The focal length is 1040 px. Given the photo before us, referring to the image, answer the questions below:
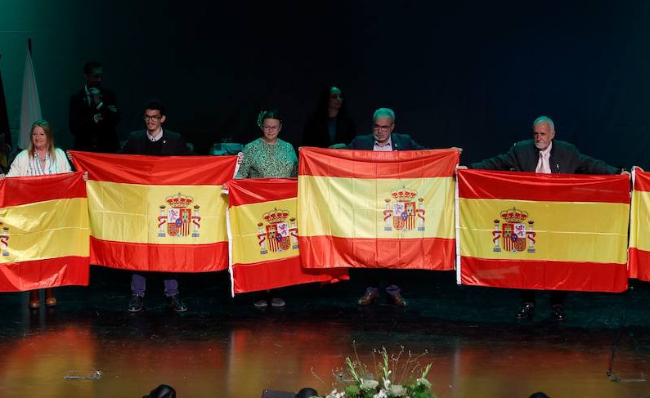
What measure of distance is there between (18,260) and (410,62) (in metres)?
5.57

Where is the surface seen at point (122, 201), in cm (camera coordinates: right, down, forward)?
(-160, 2, 812)

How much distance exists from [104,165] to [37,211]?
0.63 meters

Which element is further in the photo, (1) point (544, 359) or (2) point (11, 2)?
(2) point (11, 2)

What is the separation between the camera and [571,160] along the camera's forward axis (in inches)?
324

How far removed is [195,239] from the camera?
26.7 ft

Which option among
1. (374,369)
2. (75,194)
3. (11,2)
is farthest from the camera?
(11,2)

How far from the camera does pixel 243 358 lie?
6947 millimetres

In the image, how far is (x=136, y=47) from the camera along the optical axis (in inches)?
463

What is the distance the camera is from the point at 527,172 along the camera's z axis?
8120 mm

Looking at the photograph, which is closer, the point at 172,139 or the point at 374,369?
the point at 374,369

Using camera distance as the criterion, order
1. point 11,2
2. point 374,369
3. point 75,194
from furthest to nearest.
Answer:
point 11,2
point 75,194
point 374,369

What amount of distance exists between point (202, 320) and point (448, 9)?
5453 mm

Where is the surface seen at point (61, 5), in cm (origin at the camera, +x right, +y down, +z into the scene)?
(-302, -222, 1178)

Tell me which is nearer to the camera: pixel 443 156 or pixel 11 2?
pixel 443 156

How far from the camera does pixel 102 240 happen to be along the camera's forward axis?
815 centimetres

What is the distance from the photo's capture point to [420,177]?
8161mm

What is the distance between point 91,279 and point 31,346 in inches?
87.5

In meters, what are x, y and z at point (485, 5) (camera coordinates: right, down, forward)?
(1.78, -2.16, 11.78)

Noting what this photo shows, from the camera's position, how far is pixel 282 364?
6823mm

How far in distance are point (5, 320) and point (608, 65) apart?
24.6 ft

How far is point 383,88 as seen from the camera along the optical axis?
1189 centimetres

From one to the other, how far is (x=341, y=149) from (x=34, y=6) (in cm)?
534
